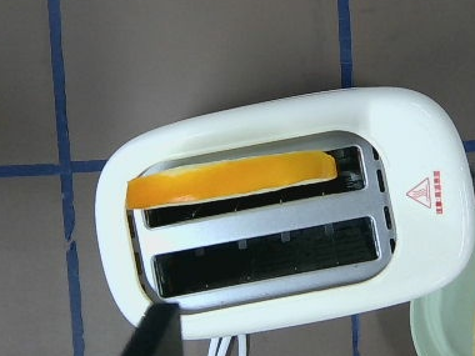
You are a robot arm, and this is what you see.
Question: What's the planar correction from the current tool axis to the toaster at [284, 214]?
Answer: Left: 2.8 cm, down: 2.3 cm.

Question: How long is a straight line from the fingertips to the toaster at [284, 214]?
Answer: 17.8 cm.

